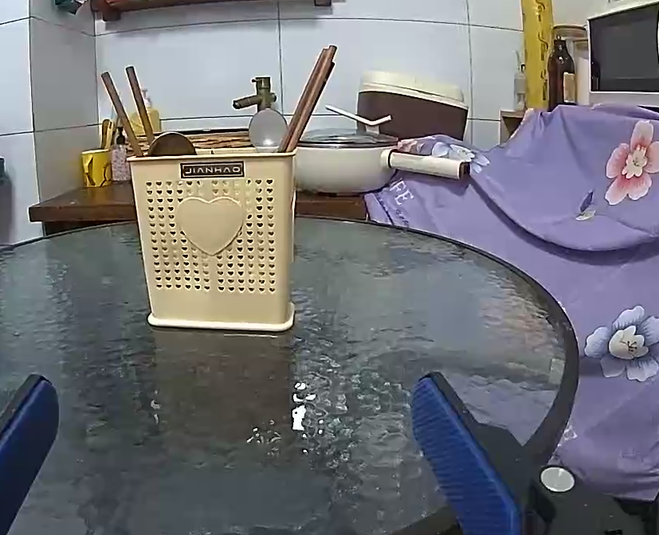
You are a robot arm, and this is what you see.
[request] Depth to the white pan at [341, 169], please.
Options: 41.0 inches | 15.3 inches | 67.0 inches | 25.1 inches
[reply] 41.0 inches
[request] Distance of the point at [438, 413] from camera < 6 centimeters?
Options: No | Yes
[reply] No
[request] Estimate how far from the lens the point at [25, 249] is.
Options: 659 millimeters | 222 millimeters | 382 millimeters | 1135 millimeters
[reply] 659 millimeters
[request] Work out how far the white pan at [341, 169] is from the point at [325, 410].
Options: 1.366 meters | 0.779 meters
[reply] 0.779 meters
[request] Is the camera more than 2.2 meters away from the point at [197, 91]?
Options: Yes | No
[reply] No
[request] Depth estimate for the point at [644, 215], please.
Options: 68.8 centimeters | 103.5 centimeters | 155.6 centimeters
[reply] 68.8 centimeters
